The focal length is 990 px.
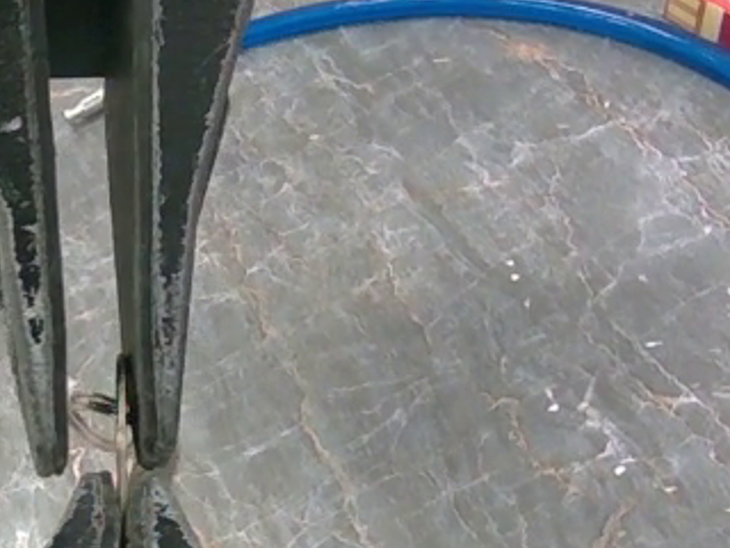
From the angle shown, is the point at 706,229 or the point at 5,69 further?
the point at 706,229

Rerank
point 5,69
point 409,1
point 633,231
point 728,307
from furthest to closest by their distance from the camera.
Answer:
point 409,1 > point 633,231 > point 728,307 > point 5,69

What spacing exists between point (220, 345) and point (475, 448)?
108 mm

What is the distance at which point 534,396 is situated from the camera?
371mm

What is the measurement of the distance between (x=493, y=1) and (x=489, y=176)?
10.9cm

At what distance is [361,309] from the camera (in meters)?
0.40

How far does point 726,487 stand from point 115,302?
239 mm

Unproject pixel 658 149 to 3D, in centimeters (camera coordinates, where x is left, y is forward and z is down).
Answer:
(-11.4, 44.4, -4.9)

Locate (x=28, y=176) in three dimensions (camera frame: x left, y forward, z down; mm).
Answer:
(45, 130, -14)

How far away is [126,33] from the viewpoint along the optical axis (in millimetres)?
141

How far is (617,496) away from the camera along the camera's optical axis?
34.4 cm

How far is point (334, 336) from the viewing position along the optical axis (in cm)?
39.6

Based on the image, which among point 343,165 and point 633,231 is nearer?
point 633,231

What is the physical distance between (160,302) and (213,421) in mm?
243

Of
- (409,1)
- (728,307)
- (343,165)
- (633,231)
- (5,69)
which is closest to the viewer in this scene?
(5,69)

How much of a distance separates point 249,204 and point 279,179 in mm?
19

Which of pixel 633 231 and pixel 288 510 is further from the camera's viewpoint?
pixel 633 231

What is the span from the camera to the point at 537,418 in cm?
36.5

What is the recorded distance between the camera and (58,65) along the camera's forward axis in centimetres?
17.1

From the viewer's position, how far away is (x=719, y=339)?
14.99 inches

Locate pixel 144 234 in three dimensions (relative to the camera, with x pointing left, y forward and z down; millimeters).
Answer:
(31, 136, -6)

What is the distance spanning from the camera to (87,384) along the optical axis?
390 millimetres

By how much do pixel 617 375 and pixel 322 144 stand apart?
6.73 inches
